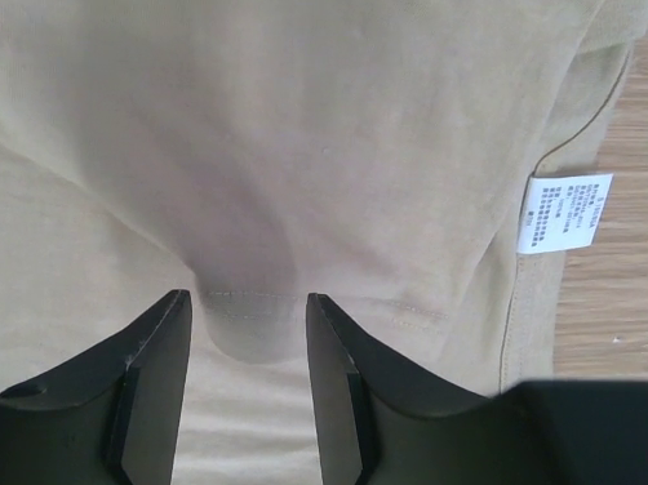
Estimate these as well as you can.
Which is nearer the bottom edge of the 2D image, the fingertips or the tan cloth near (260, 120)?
The fingertips are closer to the bottom edge than the tan cloth near (260, 120).
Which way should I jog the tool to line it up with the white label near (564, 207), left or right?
It's right for the white label near (564, 207).
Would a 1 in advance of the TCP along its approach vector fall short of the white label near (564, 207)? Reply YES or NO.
YES
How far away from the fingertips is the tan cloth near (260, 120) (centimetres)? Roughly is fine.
Something like 6 cm.
